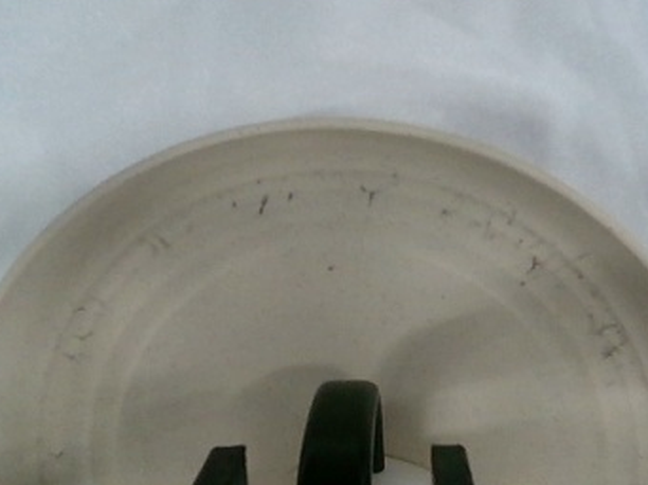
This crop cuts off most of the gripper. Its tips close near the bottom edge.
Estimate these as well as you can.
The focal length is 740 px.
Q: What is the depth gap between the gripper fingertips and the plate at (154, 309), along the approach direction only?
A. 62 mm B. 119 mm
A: A. 62 mm
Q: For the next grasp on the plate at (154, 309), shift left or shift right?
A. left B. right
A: A. left
